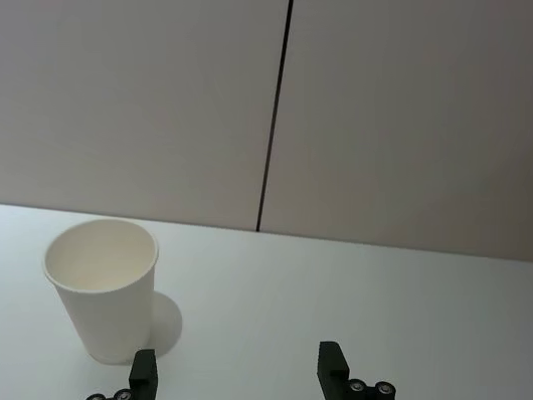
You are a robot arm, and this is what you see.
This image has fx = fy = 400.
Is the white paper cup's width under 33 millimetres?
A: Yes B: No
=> B
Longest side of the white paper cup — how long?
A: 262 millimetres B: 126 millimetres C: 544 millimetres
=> B
